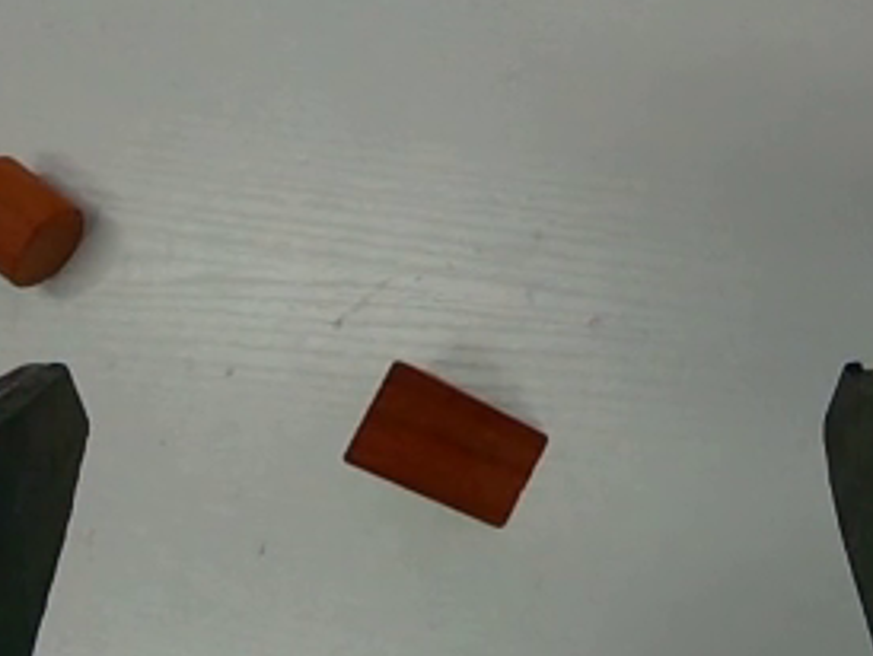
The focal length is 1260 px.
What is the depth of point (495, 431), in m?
0.342
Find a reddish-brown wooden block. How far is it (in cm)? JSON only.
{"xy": [431, 437], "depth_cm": 33.1}
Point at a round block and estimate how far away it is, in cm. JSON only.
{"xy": [4, 208], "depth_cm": 36.0}
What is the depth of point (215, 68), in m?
0.387
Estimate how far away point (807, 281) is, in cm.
34.9
